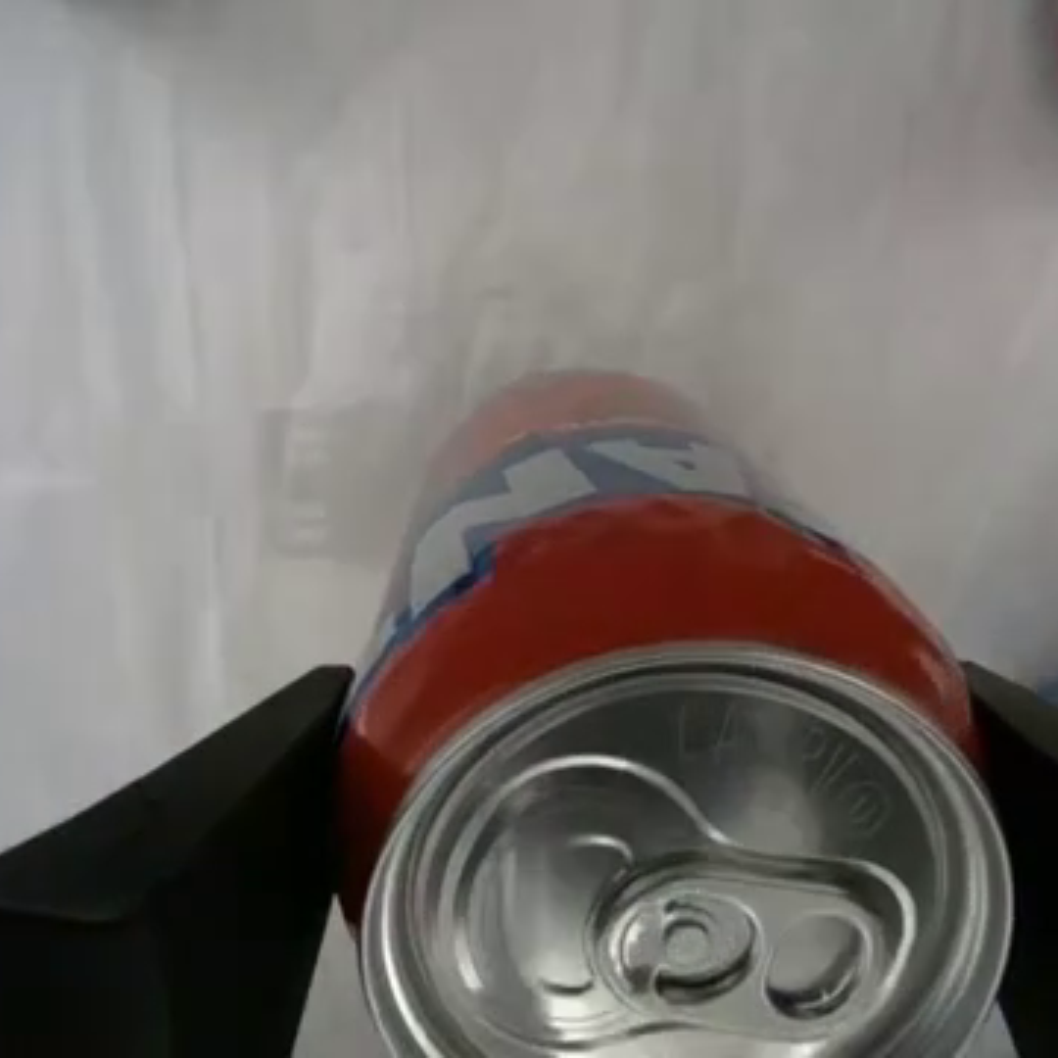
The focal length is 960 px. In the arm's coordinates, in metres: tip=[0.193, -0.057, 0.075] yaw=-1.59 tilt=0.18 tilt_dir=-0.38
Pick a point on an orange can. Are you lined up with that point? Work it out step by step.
Orange can: at (668, 733)
Going straight down, the gripper lands at: (616, 704)
Offset right in the image ≈ -0.001 m
Offset up in the image ≈ 0.009 m (measured parallel to the ground, though from here the point appears below the landing spot)
Image right, in the arm's axes = (cos(yaw), sin(yaw)) = (cos(-1.59), sin(-1.59)) = (-0.019, -1.000)
Image up, in the arm's axes = (-sin(yaw), cos(yaw)) = (1.000, -0.019)
Move = offset right × image right + offset up × image up = -0.001 × (-0.019, -1.000) + 0.009 × (1.000, -0.019) = (0.009, 0.001) m
Target = tip + move = (0.193, -0.057) + (0.009, 0.001) = (0.202, -0.056) m
Distance to move = √(0.009² + 0.001²) = 0.009 m
Lined up (within 0.02 m)? 0.009 < 0.02, so yes
